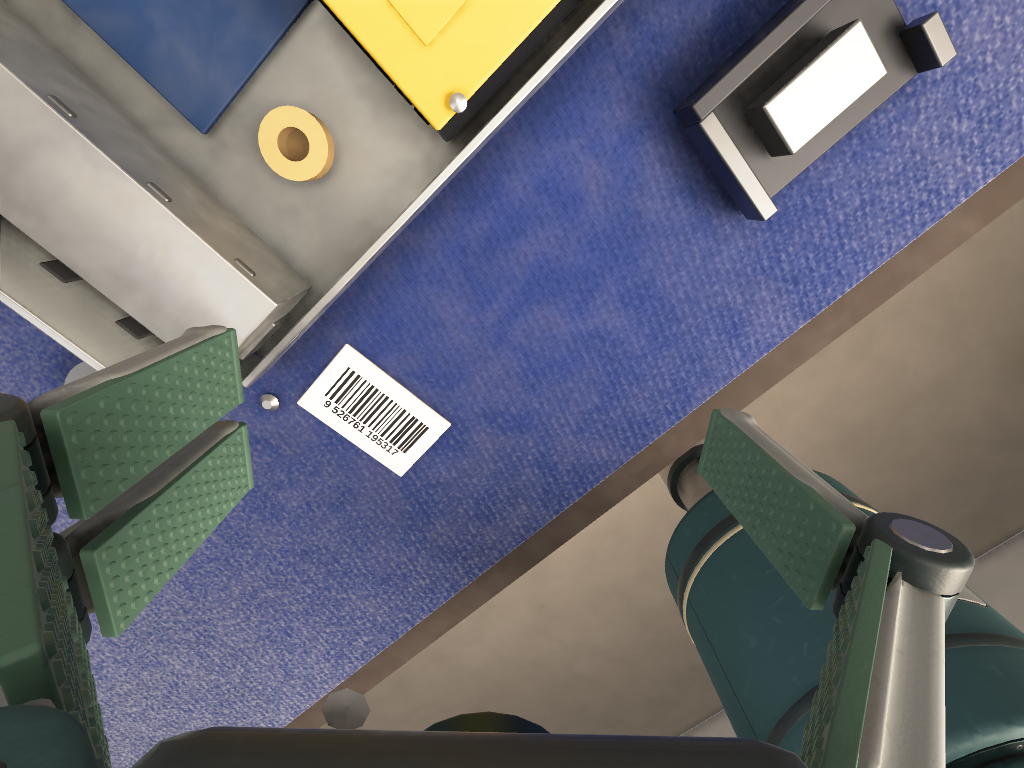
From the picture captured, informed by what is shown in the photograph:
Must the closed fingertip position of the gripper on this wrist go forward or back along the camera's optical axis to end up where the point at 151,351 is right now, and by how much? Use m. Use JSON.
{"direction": "back", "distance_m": 0.045}

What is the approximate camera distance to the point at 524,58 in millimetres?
387

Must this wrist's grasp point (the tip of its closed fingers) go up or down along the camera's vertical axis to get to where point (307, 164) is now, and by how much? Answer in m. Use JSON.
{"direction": "up", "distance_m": 0.199}

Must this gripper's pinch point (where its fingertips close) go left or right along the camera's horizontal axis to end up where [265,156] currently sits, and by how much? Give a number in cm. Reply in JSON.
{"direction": "left", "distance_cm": 19.4}

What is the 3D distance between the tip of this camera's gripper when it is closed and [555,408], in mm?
367

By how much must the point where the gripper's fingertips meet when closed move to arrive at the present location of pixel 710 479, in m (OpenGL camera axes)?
(0.082, -0.019, 0.001)

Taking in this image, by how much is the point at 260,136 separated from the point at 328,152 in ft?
0.177

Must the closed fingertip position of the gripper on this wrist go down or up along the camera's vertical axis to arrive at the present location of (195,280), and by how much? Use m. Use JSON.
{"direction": "up", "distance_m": 0.095}

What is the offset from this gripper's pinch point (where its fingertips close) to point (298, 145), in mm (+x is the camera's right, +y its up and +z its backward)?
(-172, 220, -241)

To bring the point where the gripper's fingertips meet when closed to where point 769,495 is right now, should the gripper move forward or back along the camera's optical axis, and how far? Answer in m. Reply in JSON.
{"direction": "back", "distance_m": 0.035}

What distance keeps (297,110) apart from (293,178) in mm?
52

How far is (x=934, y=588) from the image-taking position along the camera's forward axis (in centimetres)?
10.3

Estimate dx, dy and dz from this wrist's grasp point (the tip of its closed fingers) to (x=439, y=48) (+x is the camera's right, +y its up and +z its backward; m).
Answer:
(-0.038, 0.239, -0.148)

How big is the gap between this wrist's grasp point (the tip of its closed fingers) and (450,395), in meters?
0.355

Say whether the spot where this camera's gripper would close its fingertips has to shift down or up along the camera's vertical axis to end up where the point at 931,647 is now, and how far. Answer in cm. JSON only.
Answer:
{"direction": "down", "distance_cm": 3.3}

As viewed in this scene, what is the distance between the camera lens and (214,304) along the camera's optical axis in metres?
0.379

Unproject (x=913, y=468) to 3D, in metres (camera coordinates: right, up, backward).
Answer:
(1.277, -0.269, -1.543)

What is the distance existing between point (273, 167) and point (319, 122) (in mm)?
54

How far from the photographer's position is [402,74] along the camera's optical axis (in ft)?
1.074

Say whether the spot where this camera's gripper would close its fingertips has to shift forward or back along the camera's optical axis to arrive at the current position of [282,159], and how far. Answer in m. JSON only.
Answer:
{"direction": "forward", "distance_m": 0.229}
